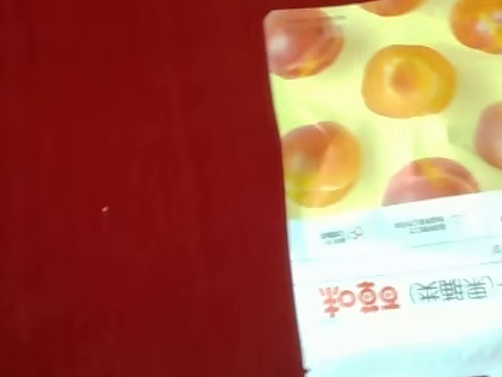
For the next grasp on the dried-fruit pouch at x=450, y=292, shift left or shift right?
1: right
2: left
Answer: 1
How much reach is still needed along the approach axis to get level with the dried-fruit pouch at x=450, y=292?
1: 8.4 in
2: 2.0 in
3: 3.2 in
4: 5.2 in
Answer: 1
